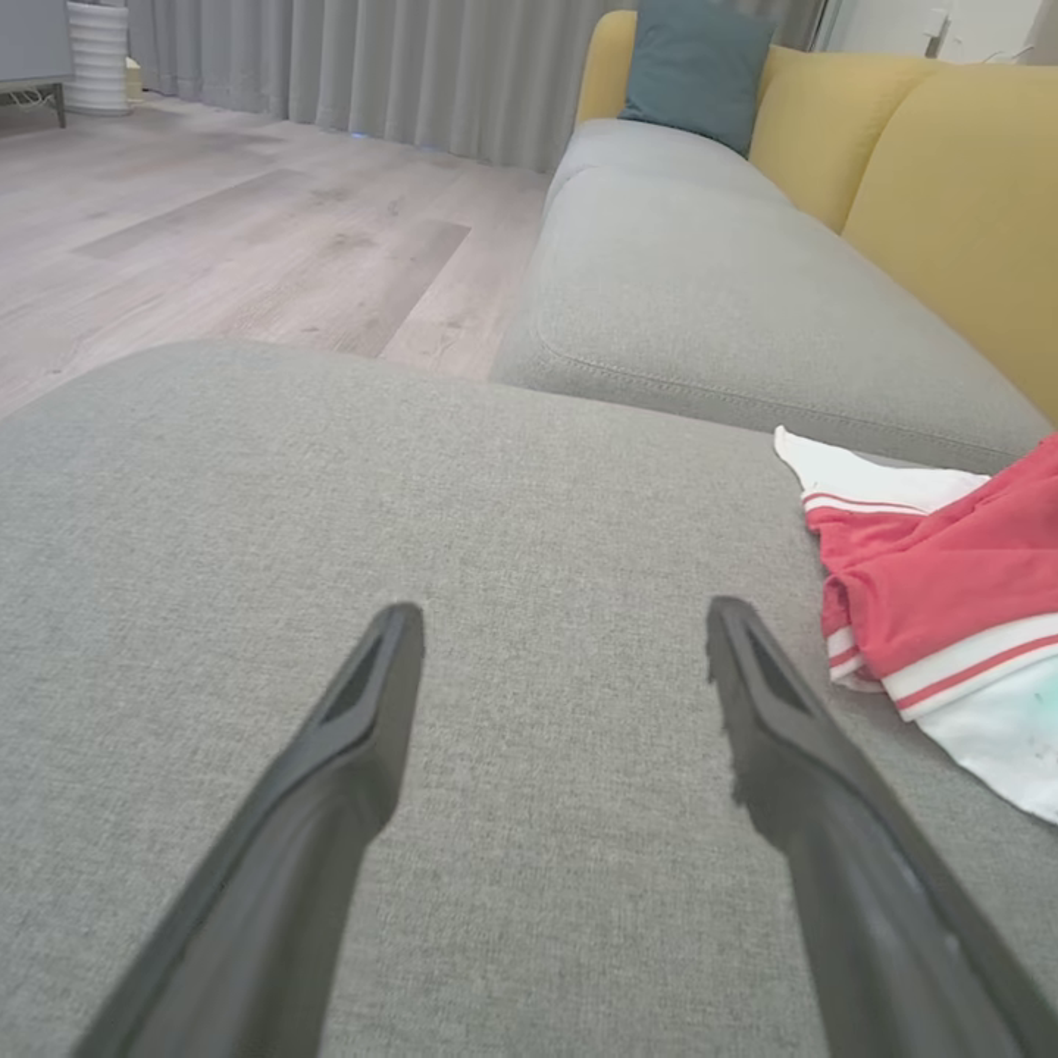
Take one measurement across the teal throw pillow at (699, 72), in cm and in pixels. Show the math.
True size: about 43.1 cm
Opposite edges: (632, 57), (758, 85)
Size in pixels = sqrt((758 - 632)^2 + (85 - 57)^2) = 129 px
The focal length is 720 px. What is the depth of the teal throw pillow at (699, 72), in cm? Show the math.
Distance from the camera = focal length * true size / size in pixels = 720 * 43.1 / 129 = 240.6 cm
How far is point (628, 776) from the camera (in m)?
0.220
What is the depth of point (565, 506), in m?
0.331
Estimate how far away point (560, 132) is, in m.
3.294
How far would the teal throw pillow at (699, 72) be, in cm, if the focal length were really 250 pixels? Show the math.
Distance from the camera = focal length * true size / size in pixels = 250 * 43.1 / 129 = 83.5 cm
